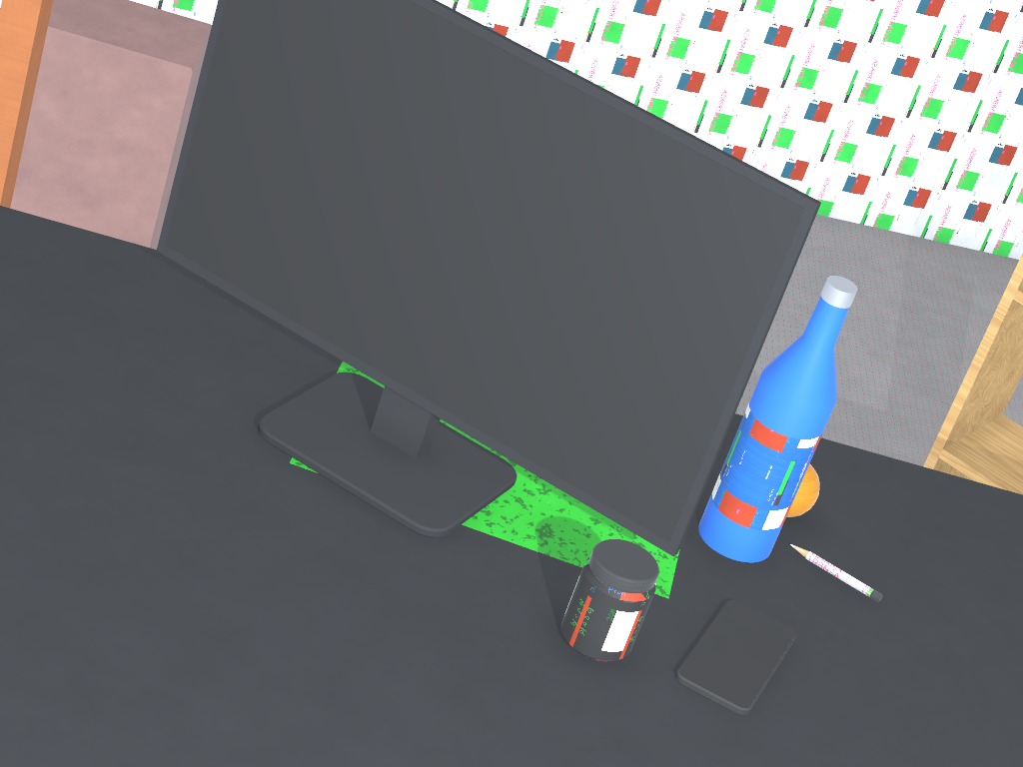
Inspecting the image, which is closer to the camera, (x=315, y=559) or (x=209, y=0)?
(x=315, y=559)

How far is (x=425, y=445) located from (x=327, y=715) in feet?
1.33

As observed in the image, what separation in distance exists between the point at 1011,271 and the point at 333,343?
3426mm

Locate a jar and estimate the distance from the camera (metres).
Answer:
[610, 600], 2.067 metres

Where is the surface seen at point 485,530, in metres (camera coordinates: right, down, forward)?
(-0.025, 0.139, 2.227)

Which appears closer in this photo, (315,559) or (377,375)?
(315,559)

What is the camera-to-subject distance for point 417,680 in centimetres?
201.1

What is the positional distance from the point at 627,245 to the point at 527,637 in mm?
361

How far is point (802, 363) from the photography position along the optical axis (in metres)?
2.21

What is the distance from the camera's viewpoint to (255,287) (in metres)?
2.29

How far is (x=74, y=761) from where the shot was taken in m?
1.81

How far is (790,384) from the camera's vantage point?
2.22 metres

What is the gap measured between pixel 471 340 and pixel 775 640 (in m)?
0.40

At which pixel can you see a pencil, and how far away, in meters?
[840,574], 2.331 meters

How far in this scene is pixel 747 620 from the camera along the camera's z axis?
221.4 centimetres

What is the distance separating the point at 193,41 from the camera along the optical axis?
3.82 metres

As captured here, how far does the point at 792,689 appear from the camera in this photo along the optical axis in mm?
2158

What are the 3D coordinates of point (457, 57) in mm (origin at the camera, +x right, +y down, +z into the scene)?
(-48, -289, 2091)

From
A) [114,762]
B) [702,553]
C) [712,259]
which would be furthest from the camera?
[702,553]
